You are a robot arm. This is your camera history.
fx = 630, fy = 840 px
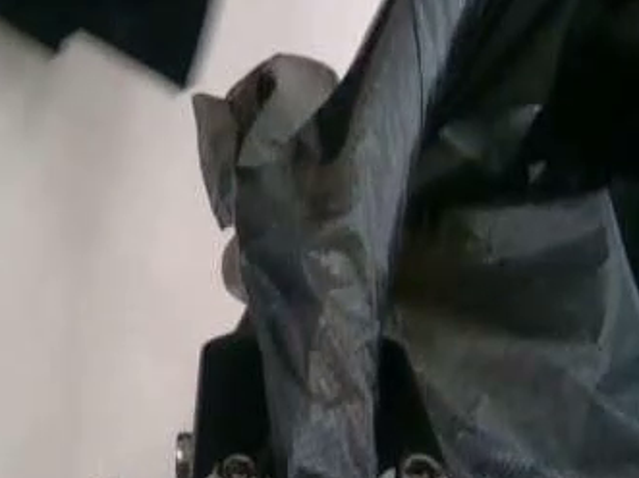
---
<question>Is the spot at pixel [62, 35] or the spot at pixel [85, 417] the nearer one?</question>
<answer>spot at pixel [62, 35]</answer>
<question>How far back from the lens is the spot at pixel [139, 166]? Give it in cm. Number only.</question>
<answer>46.2</answer>
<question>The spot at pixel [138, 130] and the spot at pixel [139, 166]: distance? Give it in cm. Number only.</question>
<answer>2.2</answer>
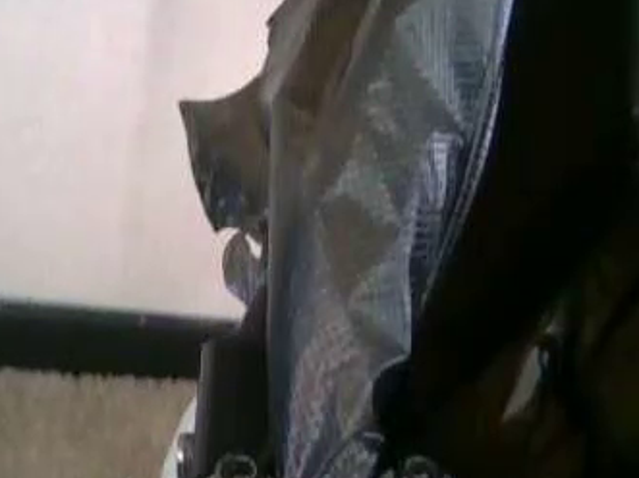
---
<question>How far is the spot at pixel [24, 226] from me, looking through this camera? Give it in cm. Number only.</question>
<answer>39.6</answer>
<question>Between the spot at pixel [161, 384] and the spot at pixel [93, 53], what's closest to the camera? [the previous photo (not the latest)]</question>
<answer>spot at pixel [93, 53]</answer>
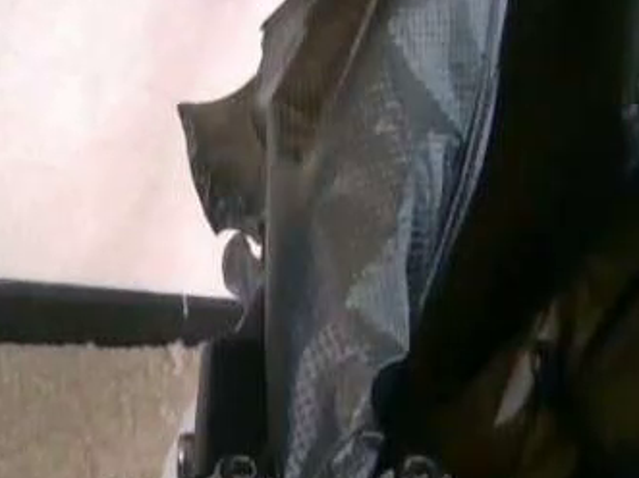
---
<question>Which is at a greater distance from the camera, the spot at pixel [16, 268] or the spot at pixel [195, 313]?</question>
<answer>spot at pixel [195, 313]</answer>
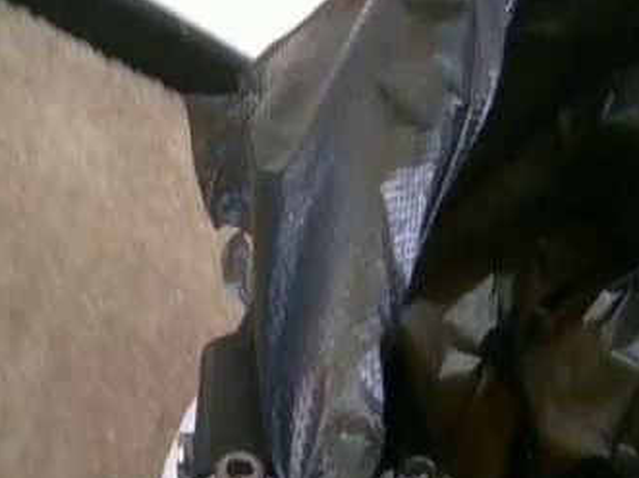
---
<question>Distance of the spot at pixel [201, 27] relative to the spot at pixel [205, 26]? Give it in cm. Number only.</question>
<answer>0.4</answer>
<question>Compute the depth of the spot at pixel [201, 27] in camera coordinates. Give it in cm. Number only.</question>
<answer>49.1</answer>
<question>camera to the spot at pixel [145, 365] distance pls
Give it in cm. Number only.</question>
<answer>42.3</answer>
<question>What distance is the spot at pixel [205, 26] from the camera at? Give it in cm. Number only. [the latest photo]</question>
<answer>48.9</answer>
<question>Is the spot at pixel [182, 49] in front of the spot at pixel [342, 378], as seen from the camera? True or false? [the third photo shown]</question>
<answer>false</answer>
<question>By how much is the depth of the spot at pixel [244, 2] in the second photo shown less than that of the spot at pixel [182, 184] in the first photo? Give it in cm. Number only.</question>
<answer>11.4</answer>
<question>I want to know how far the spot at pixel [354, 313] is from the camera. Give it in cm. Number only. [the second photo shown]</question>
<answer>9.7</answer>
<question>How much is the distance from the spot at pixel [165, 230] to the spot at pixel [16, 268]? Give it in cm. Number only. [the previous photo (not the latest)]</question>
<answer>12.7</answer>
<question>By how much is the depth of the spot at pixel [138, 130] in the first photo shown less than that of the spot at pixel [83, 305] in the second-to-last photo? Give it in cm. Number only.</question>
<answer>7.7</answer>
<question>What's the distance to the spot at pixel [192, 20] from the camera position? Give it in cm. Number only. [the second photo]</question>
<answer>36.7</answer>
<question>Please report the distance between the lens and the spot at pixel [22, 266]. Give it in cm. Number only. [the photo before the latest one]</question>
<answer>47.0</answer>
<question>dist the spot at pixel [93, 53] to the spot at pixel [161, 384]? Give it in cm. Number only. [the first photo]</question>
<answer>24.0</answer>
